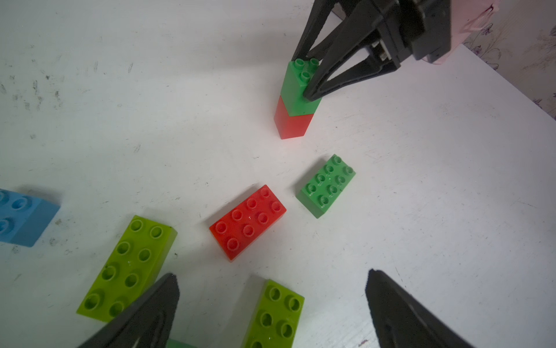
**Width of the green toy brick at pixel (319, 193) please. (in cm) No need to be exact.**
3

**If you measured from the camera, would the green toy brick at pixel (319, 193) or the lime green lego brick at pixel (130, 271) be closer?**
lime green lego brick

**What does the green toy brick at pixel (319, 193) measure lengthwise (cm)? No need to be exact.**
6

